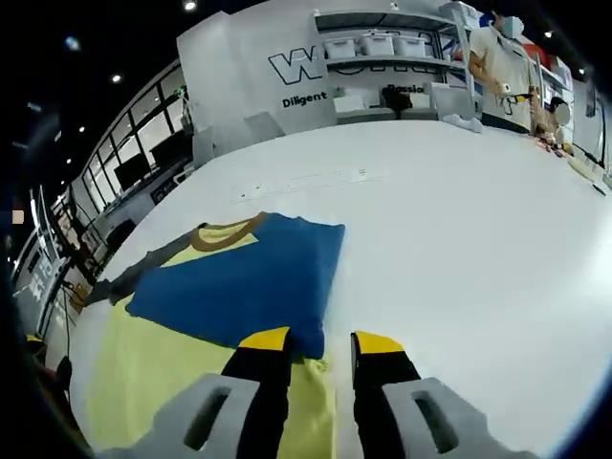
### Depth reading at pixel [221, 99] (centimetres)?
176.4

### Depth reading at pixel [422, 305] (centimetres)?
13.7

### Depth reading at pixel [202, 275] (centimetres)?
21.4

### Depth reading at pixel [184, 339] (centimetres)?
14.9

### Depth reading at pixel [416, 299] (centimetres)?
14.3

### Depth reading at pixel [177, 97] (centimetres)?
209.1

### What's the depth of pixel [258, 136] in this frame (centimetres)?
152.0

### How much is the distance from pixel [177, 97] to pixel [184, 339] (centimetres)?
384.5

